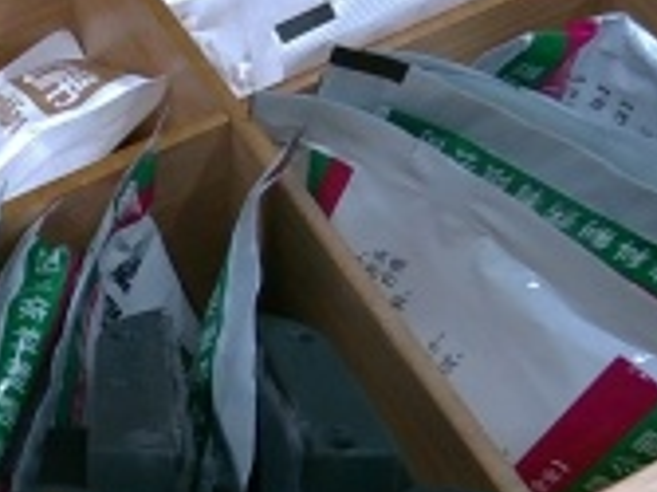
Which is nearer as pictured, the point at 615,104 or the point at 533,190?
the point at 533,190

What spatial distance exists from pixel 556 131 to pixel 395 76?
0.072ft

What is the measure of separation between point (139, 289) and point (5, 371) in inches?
1.40

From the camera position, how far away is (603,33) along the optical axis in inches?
5.65

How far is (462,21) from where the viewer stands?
140 mm

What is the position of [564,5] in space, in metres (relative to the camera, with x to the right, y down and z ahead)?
(0.035, -0.037, 0.150)

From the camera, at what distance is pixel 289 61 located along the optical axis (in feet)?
0.441

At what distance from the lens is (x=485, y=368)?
5.05 inches

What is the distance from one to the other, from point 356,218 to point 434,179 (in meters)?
0.015

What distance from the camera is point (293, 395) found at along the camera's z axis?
7.9 cm

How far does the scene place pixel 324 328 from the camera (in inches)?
4.81

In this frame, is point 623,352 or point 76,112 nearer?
point 623,352

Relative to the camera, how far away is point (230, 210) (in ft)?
0.445

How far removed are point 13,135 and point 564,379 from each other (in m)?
0.093

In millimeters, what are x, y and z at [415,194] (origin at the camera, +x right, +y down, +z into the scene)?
(11, -7, 129)

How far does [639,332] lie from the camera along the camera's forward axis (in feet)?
0.382
